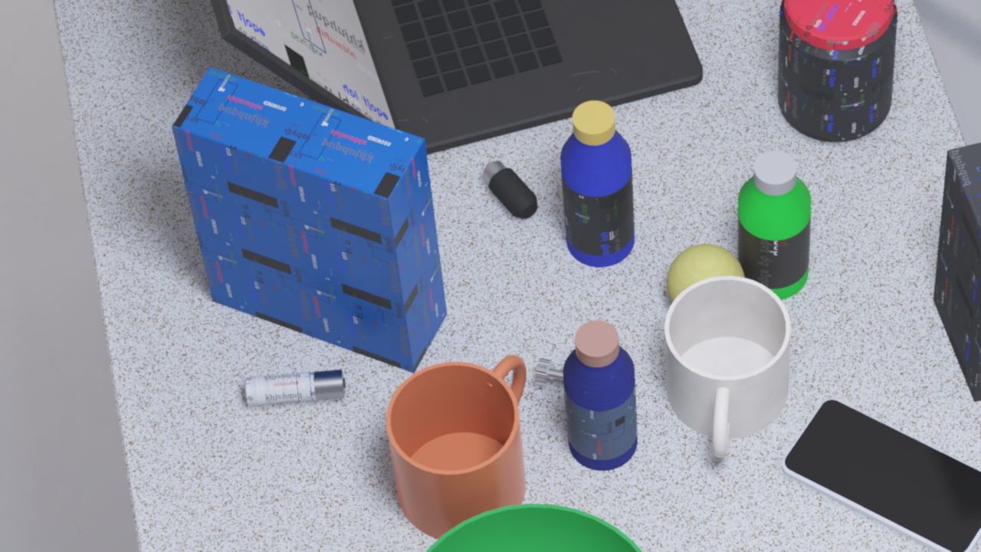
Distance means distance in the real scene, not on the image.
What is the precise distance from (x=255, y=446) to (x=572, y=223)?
0.926 ft

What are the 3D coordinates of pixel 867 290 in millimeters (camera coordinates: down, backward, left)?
(11, -2313, -275)

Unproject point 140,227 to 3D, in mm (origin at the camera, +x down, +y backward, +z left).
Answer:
(-37, -2386, 264)

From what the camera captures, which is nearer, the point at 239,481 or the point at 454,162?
the point at 239,481

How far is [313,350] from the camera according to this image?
2312 millimetres

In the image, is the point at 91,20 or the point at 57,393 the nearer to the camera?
the point at 91,20

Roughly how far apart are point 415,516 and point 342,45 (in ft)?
1.311

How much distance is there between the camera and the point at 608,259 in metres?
2.332

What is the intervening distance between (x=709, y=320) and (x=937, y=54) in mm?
1107

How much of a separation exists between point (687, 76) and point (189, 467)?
0.494 metres

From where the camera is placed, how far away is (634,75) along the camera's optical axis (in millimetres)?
2426

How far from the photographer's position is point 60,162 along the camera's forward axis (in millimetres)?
3290

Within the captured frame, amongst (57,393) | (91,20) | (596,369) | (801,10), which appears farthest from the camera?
(57,393)

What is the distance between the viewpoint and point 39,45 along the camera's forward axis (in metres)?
3.382

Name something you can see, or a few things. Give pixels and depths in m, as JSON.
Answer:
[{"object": "bottle", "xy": [775, 225], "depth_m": 2.239}, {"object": "mug", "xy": [727, 358], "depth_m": 2.282}]

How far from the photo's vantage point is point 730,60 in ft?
8.016

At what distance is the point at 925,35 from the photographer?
2447 millimetres

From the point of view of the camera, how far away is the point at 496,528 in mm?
2154
